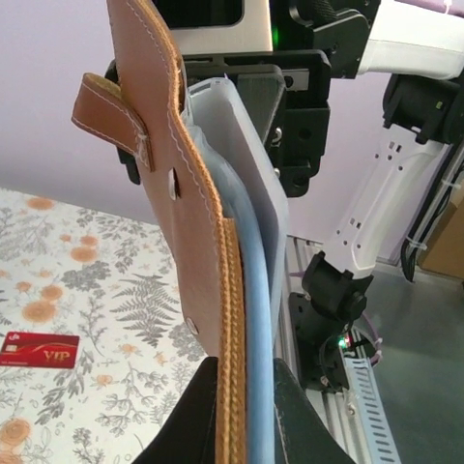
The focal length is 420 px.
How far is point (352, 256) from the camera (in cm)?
53.8
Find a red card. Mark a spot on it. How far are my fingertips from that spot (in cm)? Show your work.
Where the fingertips would meet: pixel (245, 382), depth ≈ 9.5 cm
Red card: pixel (32, 350), depth ≈ 50.1 cm
Forward = object depth - fingertip depth = 50.1 - 9.5 = 40.6 cm
Right of the fingertips ≈ -24.9 cm
Down from the fingertips ≈ 10.9 cm
Total distance = √(forward² + right² + down²) = √(40.6² + (-24.9)² + 10.9²) = 48.9 cm
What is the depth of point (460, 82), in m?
0.424
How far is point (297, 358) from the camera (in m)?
0.603
